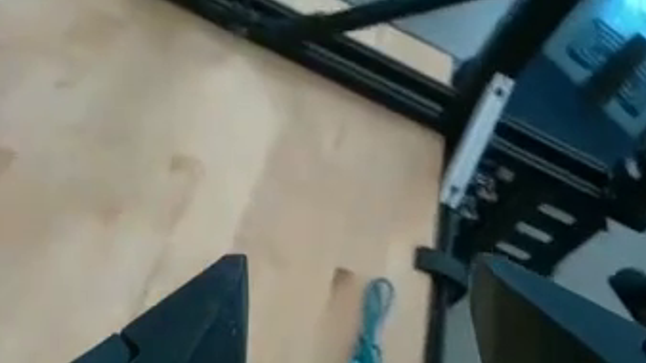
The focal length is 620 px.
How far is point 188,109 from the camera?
23.72 inches

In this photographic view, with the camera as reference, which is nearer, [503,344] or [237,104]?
[503,344]

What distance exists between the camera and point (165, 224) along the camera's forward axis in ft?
1.66

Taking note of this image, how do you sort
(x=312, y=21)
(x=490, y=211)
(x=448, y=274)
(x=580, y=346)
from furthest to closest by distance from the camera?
(x=490, y=211) > (x=312, y=21) > (x=448, y=274) > (x=580, y=346)

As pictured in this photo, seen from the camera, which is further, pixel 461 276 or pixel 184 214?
pixel 461 276

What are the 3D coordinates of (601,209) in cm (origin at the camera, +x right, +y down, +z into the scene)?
(34.2, 3.4, 77.5)

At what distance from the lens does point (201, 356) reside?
74mm

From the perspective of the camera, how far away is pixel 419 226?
0.63 meters

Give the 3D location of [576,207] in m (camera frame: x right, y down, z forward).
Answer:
(0.313, 0.032, 0.780)

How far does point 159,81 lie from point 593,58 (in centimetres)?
170.2

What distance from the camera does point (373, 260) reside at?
579mm

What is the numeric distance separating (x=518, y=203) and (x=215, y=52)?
0.42 metres

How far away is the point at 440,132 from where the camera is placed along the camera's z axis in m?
0.75

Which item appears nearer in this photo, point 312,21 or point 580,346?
point 580,346

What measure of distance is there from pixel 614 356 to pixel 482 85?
656 millimetres

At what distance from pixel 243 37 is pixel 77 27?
0.612 feet

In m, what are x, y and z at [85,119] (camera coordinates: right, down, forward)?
(-0.213, -0.055, 0.542)

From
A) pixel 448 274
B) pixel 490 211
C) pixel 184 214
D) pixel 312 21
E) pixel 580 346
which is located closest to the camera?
pixel 580 346

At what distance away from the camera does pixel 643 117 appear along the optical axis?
6.317ft

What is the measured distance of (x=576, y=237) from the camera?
0.80m

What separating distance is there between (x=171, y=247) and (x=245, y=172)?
0.378ft

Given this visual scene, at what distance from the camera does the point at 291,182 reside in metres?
0.60

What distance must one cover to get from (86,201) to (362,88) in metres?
0.36
